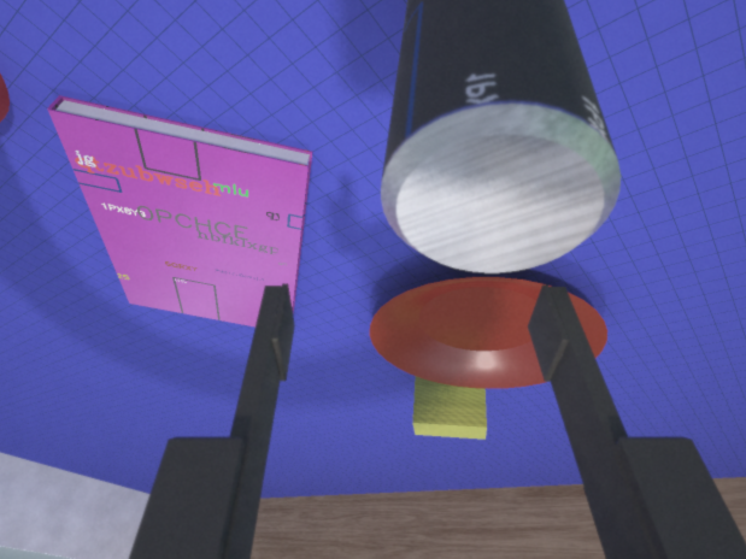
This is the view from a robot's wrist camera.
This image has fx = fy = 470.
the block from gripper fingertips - 36 cm
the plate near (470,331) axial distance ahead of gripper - 16 cm
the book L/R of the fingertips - left
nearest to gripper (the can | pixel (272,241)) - the can
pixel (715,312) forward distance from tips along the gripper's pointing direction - 14 cm
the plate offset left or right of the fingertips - right 7 cm
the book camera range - 30 cm
